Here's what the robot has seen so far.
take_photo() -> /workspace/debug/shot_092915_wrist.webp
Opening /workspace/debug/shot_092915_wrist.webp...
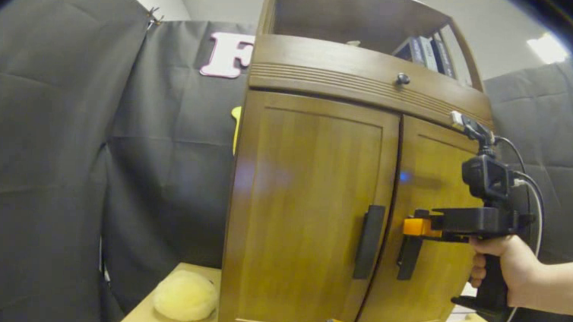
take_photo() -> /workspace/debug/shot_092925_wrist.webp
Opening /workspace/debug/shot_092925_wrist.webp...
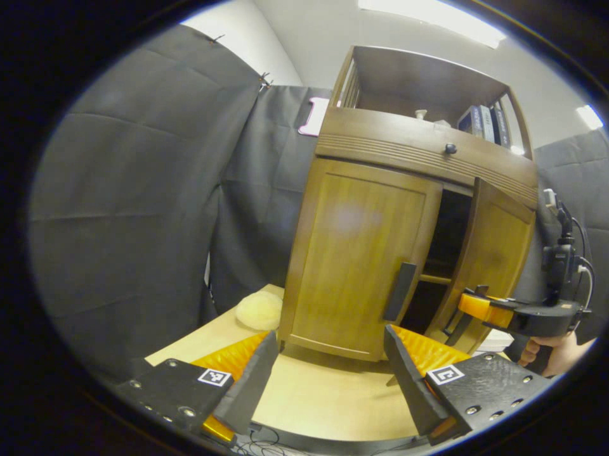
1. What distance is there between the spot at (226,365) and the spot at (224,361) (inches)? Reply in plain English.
Around 0.2 in, point to point.
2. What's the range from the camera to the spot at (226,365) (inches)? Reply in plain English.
It's roughly 2.8 in from the lens.
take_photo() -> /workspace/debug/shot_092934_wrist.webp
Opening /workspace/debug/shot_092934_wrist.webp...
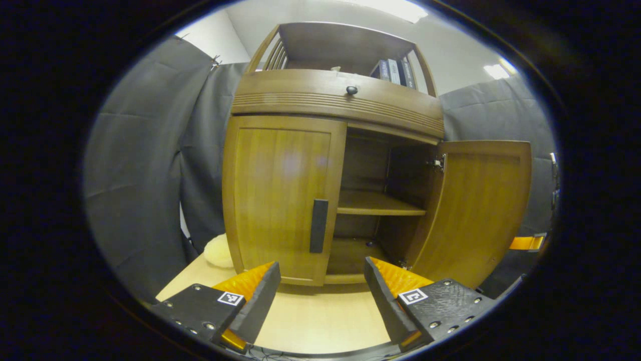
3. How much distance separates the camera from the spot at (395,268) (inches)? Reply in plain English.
Around 3.9 in.
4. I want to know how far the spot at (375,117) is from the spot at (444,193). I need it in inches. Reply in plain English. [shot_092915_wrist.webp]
Around 6.4 in.
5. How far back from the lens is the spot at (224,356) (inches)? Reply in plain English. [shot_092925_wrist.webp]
Estimated at 3.2 in.
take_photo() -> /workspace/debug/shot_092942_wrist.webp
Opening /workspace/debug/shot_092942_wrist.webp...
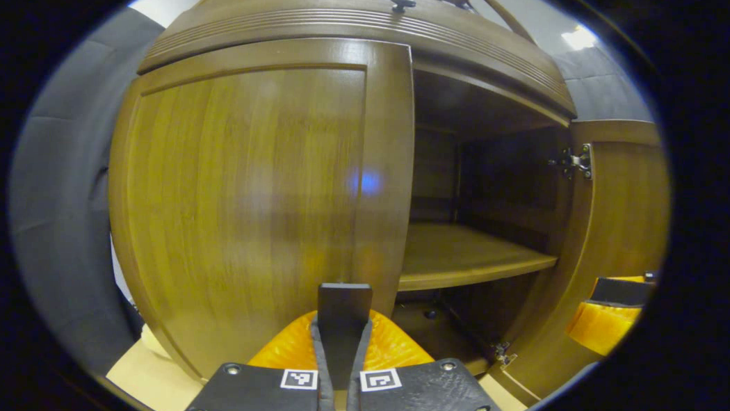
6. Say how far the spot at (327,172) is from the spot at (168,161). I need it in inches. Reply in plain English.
They're about 4.2 in apart.
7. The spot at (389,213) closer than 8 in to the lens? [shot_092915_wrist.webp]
No
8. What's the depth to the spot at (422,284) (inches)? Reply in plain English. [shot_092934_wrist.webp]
The depth is 2.8 in.
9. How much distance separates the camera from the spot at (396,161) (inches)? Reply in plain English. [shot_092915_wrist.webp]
Looks like 12.0 in.
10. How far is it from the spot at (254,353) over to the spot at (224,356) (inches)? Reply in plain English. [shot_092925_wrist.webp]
Looks like 0.7 in.
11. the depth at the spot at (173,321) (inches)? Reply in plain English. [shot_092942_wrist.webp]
Its depth is about 4.4 in.
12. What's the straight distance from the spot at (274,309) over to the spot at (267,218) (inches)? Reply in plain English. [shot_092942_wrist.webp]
My estimate is 2.6 in.
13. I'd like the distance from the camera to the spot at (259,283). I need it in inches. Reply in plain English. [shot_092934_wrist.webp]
Estimated at 3.5 in.
